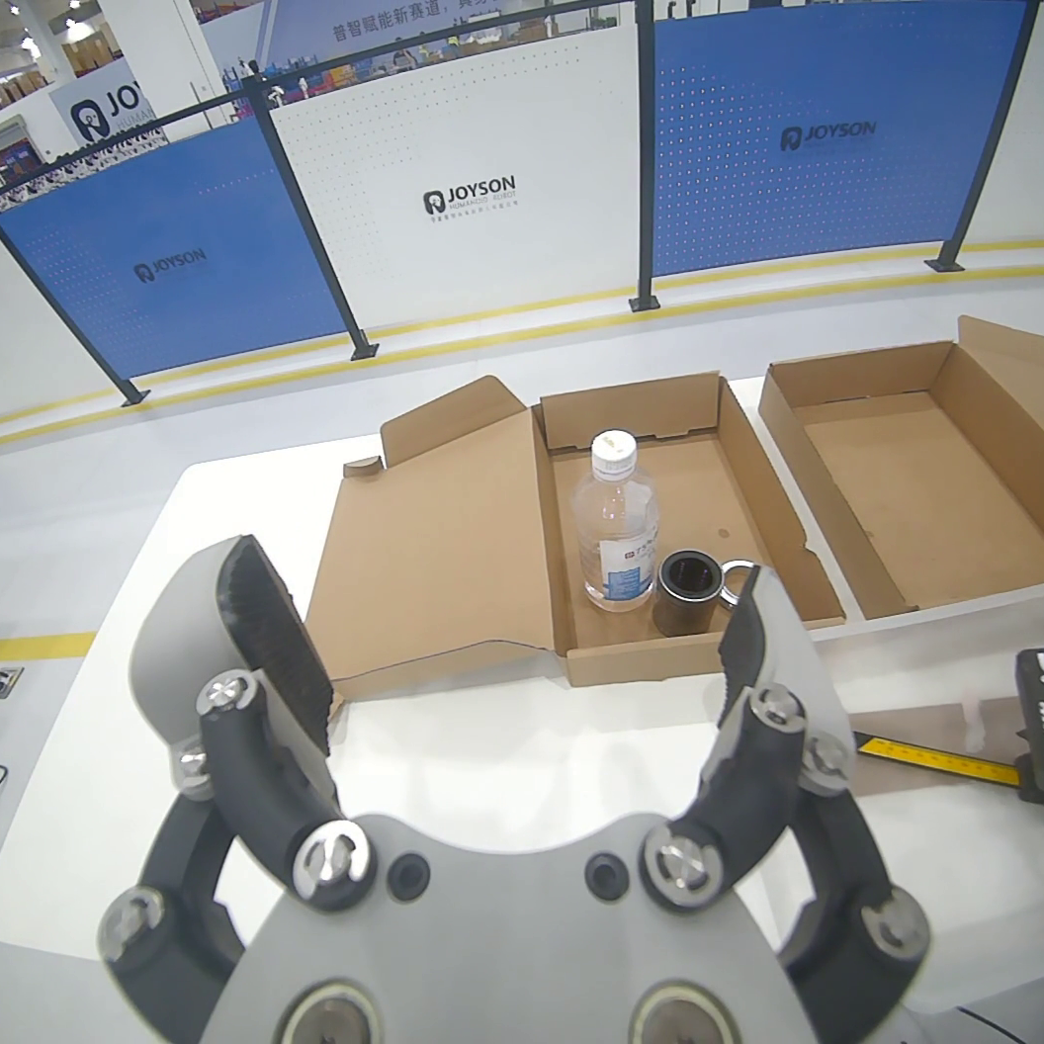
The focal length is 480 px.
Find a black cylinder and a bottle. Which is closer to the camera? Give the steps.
Black cylinder: at (690, 577), depth ≈ 38.3 cm
Bottle: at (616, 505), depth ≈ 34.0 cm
Comparison: 34.0 < 38.3
Closer: bottle
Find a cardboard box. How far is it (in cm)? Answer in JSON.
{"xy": [449, 566], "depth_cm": 46.0}
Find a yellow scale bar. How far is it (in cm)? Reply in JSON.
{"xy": [879, 748], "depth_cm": 33.4}
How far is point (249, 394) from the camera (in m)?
2.499
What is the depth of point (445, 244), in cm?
218.7
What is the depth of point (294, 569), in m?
0.552
